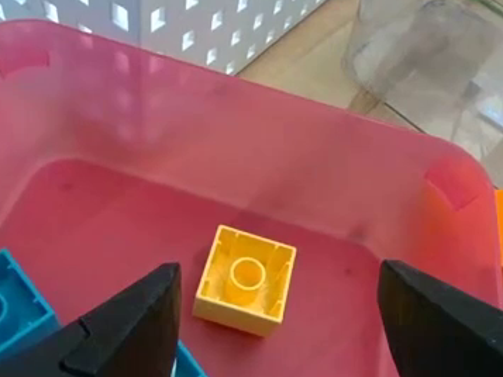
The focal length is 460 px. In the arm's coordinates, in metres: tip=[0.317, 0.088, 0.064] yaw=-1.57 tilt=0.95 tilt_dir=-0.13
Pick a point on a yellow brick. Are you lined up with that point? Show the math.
Yellow brick: pixel (245, 277)
Where the gripper would land if lowered straight down: (232, 363)
Gap right in the picture ≈ 0.002 m
Gap up in the picture ≈ 0.027 m
Picture right, in the arm's axes = (cos(yaw), sin(yaw)) = (cos(-1.57), sin(-1.57)) = (0.001, -1.000)
Picture up, in the arm's axes = (-sin(yaw), cos(yaw)) = (1.000, 0.001)
Move = gap right × picture right + gap up × picture up = 0.002 × (0.001, -1.000) + 0.027 × (1.000, 0.001) = (0.027, -0.002) m
Goal = tip + move = (0.317, 0.088) + (0.027, -0.002) = (0.344, 0.086) m
Length of the move = √(0.027² + (-0.002)²) = 0.027 m
Lined up (within 0.02 m)? 0.027 ≥ 0.02, so no
